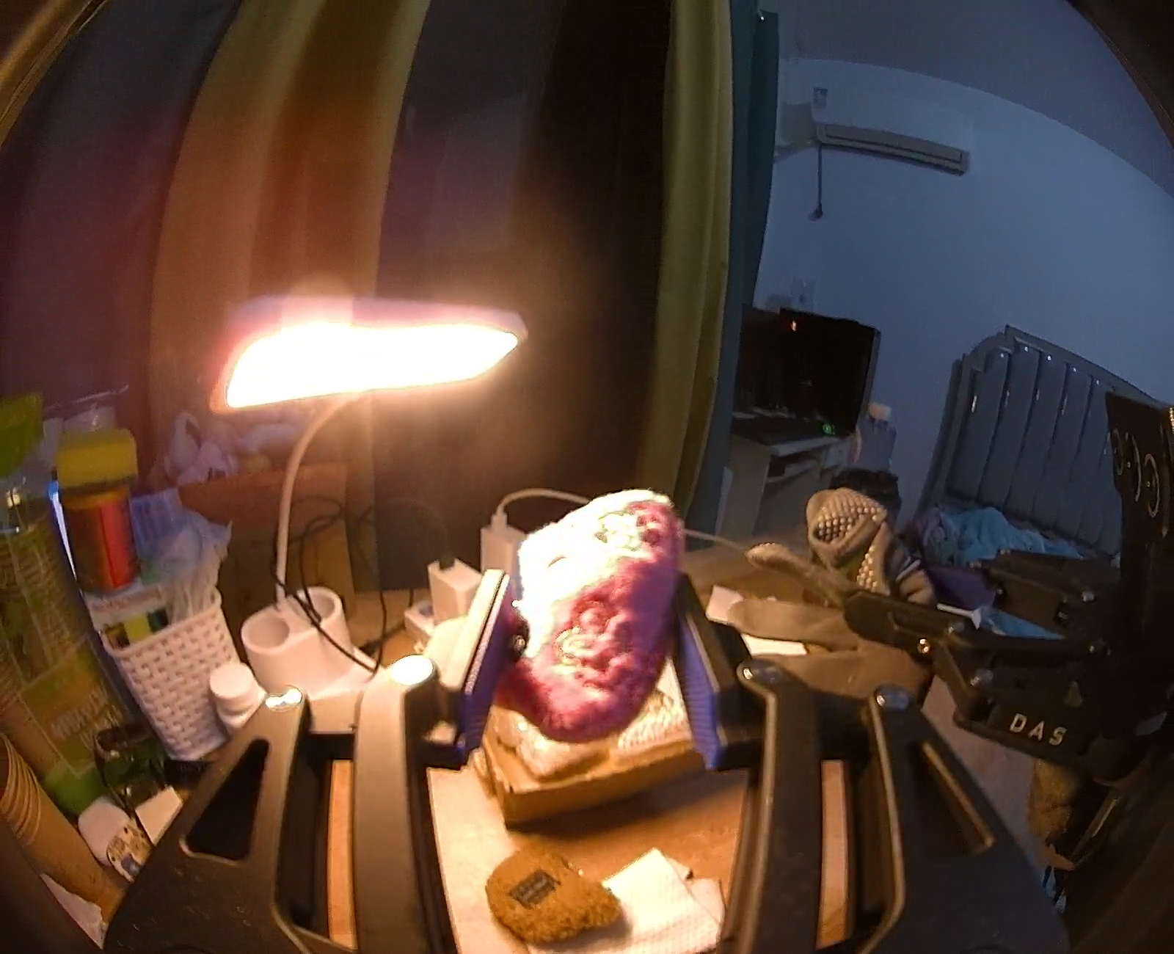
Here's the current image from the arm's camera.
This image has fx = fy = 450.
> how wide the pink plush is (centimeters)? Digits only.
3.9
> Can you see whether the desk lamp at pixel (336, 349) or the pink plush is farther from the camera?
desk lamp
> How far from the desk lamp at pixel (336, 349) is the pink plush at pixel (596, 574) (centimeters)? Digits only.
11.2
